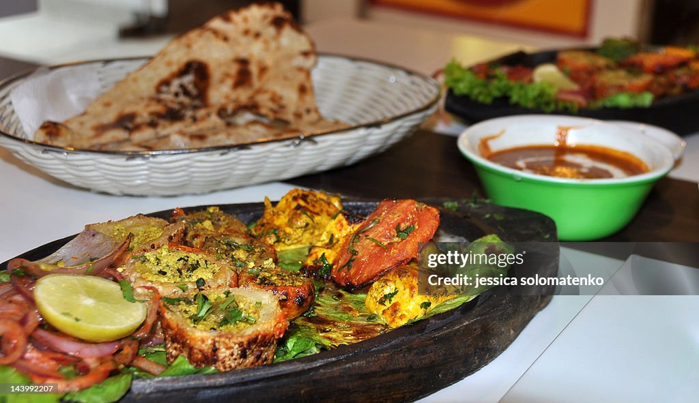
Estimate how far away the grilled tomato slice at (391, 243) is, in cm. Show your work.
Opposite edges: (423, 203), (345, 287)
Physical size ≈ 5.4 cm
Size in the image = √((423 - 345)² + (287 - 203)²) = 115 px
Focal length ≈ 870 px
Distance from the camera = focal length × physical size / size in the image = 870 × 5.4 / 115 = 40.9 cm
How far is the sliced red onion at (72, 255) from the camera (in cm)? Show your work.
Opposite edges: (9, 262), (120, 256)
Physical size ≈ 4.9 cm
Size in the image = √((120 - 9)² + (262 - 256)²) = 111 px
Distance from the camera = focal length × physical size / size in the image = 870 × 4.9 / 111 = 38.4 cm
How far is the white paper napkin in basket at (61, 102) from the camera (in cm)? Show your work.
Opposite edges: (15, 115), (95, 72)
Physical size ≈ 6.5 cm
Size in the image = √((95 - 15)² + (115 - 72)²) = 91 px
Distance from the camera = focal length × physical size / size in the image = 870 × 6.5 / 91 = 62.1 cm
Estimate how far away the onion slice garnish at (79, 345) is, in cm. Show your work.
Opposite edges: (31, 335), (117, 350)
Physical size ≈ 3.2 cm
Size in the image = √((117 - 31)² + (350 - 335)²) = 87 px
Distance from the camera = focal length × physical size / size in the image = 870 × 3.2 / 87 = 32.0 cm
